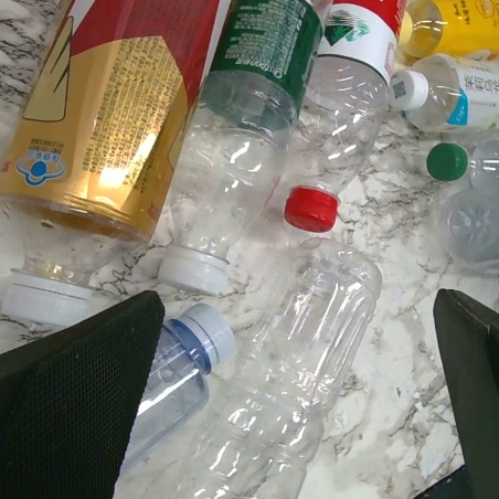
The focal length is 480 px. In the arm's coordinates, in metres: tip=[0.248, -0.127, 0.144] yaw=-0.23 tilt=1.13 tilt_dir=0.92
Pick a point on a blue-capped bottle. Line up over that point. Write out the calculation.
Blue-capped bottle: at (180, 360)
Where the gripper would land: (129, 294)
Gap right in the picture ~ 0.008 m
Gap up in the picture ~ -0.031 m
Picture right, in the arm's axes = (cos(yaw), sin(yaw)) = (cos(-0.23), sin(-0.23)) = (0.974, -0.228)
Picture up, in the arm's axes = (-sin(yaw), cos(yaw)) = (0.228, 0.974)
Move = gap right * picture right + gap up * picture up = 0.008 * (0.974, -0.228) + (-0.031) * (0.228, 0.974) = (0.001, -0.032) m
New position = tip + move = (0.248, -0.127) + (0.001, -0.032) = (0.249, -0.159) m
Distance to move = sqrt(0.001**2 + (-0.032)**2) = 0.032 m
Lined up before moving (within 0.02 m)? 0.032 >= 0.02, so no
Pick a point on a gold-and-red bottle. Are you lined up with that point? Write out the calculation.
Gold-and-red bottle: at (113, 92)
Where the gripper would land: (129, 294)
Gap right in the picture ~ -0.035 m
Gap up in the picture ~ 0.080 m
Picture right, in the arm's axes = (cos(yaw), sin(yaw)) = (cos(-0.23), sin(-0.23)) = (0.974, -0.228)
Picture up, in the arm's axes = (-sin(yaw), cos(yaw)) = (0.228, 0.974)
Move = gap right * picture right + gap up * picture up = -0.035 * (0.974, -0.228) + 0.080 * (0.228, 0.974) = (-0.016, 0.086) m
New position = tip + move = (0.248, -0.127) + (-0.016, 0.086) = (0.232, -0.041) m
Distance to move = sqrt((-0.016)**2 + 0.086**2) = 0.087 m
Lined up (within 0.02 m)? 0.087 >= 0.02, so no
